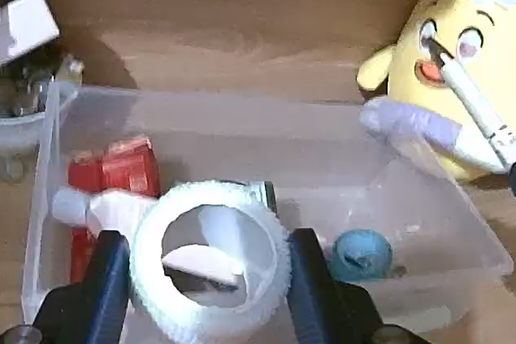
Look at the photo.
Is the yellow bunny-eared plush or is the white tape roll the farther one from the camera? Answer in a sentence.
For the yellow bunny-eared plush versus the white tape roll, the deeper object is the yellow bunny-eared plush.
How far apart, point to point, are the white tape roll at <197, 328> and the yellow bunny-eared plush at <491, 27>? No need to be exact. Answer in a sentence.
The white tape roll at <197, 328> and the yellow bunny-eared plush at <491, 27> sit about 14 inches from each other.
